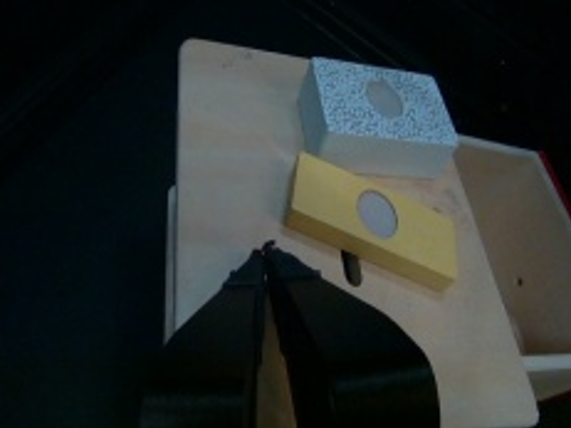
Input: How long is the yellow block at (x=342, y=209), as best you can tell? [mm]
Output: 72 mm
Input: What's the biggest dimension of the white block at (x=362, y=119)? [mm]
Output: 73 mm
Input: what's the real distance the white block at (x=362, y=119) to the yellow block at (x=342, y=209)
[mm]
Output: 32 mm
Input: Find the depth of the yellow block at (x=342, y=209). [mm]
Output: 156 mm
